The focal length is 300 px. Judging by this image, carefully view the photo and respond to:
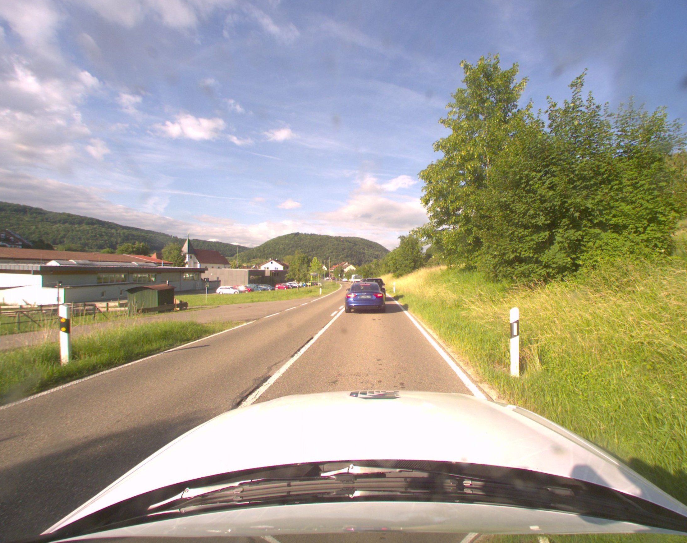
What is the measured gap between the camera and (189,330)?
28.1 ft

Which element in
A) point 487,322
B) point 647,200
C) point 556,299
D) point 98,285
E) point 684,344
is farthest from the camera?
point 98,285

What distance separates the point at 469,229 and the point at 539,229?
6.14m

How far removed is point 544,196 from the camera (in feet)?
32.1

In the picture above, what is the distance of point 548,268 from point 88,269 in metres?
55.7

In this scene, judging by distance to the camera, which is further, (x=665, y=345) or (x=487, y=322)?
(x=487, y=322)

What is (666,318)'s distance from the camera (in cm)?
422

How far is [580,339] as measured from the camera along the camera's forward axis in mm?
5011

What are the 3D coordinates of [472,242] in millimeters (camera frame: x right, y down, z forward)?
(8940, -1930, 19952)

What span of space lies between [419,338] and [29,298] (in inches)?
2108

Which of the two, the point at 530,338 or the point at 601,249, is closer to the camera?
the point at 530,338

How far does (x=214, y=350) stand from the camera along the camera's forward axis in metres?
6.68

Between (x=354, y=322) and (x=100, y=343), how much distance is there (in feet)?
21.7

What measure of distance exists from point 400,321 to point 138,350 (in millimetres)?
7274

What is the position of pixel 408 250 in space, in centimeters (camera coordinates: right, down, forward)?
(1116, -357, 5015)

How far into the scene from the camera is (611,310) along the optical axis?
524 cm

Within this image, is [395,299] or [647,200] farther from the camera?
[395,299]

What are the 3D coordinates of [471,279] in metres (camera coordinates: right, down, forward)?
(7.94, 0.50, 17.85)

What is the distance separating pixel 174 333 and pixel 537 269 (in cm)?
1420

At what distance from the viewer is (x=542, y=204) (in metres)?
12.2

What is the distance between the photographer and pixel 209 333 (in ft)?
29.3

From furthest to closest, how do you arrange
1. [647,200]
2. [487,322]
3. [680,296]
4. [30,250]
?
[30,250]
[647,200]
[487,322]
[680,296]

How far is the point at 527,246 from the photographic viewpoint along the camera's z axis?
11.3 meters
